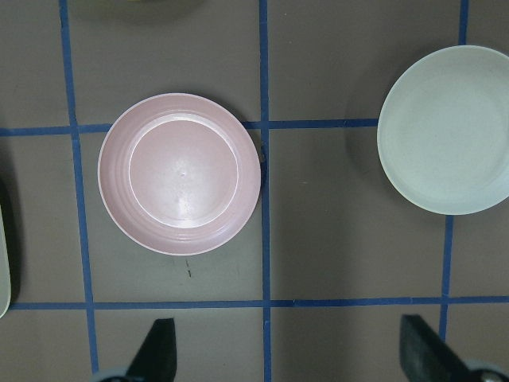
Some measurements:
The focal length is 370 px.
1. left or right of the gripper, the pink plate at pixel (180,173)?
Left, no doubt.
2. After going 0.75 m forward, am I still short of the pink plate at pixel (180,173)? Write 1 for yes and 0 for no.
0
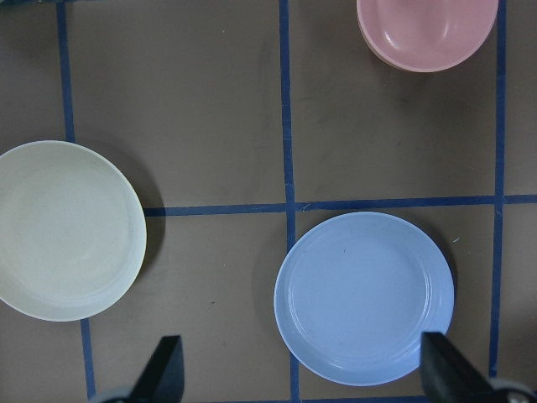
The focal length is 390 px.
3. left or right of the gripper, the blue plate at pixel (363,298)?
Right, no doubt.
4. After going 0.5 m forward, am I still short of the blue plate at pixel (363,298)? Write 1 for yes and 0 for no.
0
